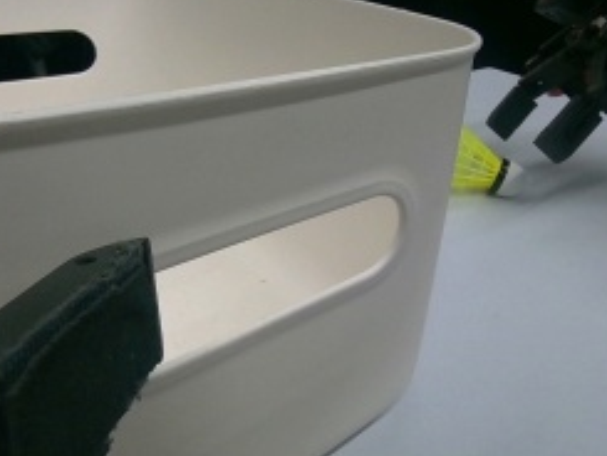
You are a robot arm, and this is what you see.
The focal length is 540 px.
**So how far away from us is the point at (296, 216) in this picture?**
13.8 cm.

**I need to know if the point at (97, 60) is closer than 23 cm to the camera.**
No.

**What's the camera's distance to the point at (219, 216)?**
12.4 cm.

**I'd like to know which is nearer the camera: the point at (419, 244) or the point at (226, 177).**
The point at (226, 177).

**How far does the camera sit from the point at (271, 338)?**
15.1 cm.

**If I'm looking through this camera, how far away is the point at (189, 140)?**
11.1 cm.

